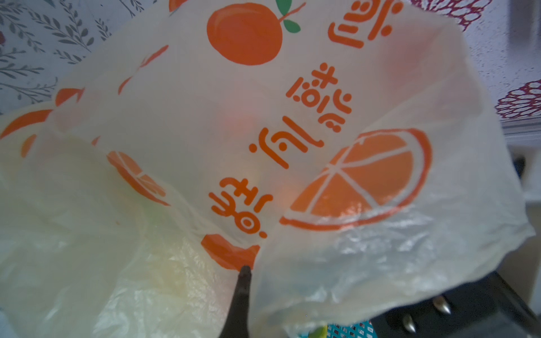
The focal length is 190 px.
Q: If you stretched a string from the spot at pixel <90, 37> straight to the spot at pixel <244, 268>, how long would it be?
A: About 245 millimetres, straight-line.
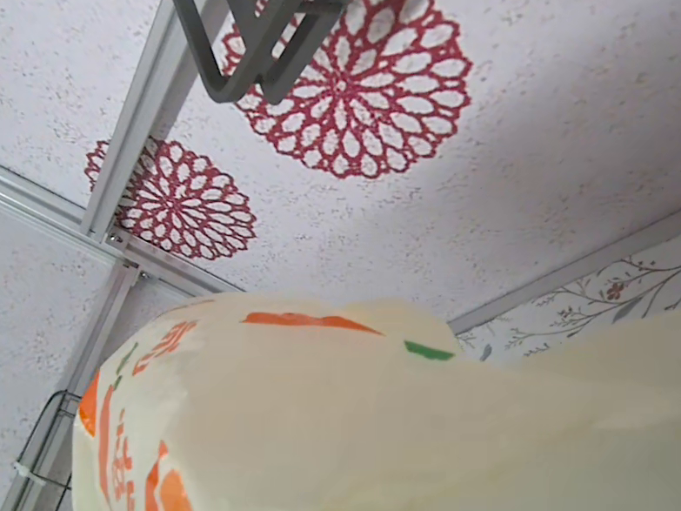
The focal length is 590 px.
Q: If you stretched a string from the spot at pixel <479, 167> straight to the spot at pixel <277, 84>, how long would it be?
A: About 237 millimetres, straight-line.
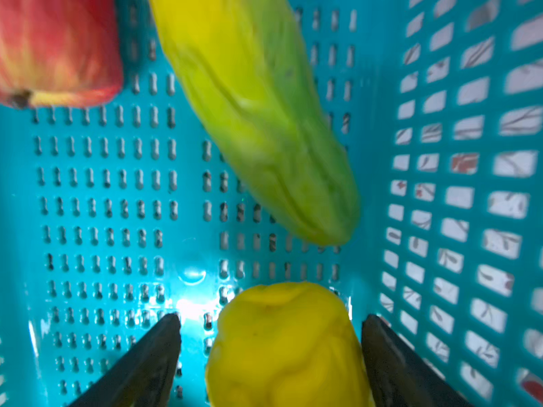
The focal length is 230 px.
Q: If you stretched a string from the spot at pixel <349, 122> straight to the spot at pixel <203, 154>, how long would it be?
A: About 78 millimetres, straight-line.
